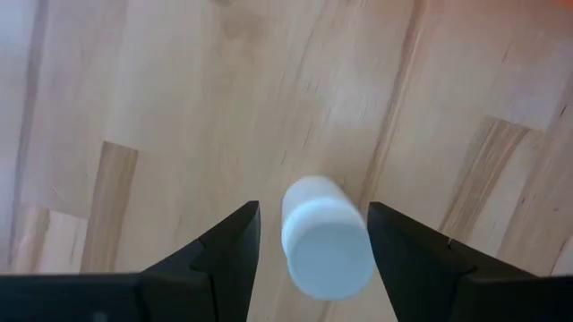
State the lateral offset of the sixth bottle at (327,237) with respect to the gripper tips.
right 0.5 centimeters
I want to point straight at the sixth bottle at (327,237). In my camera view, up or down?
down
